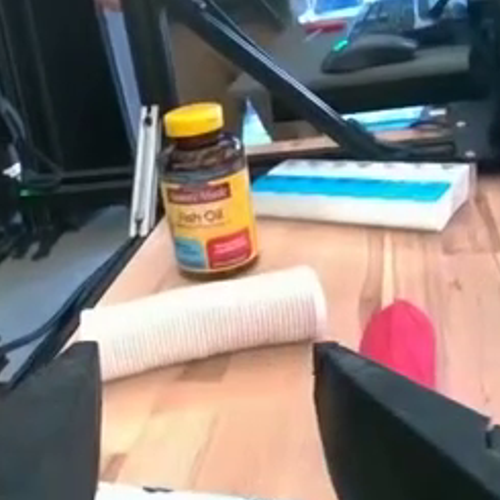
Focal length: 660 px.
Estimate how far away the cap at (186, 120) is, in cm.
51.6
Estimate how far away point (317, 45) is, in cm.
113.0
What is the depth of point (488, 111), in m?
0.732
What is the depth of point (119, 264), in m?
0.628
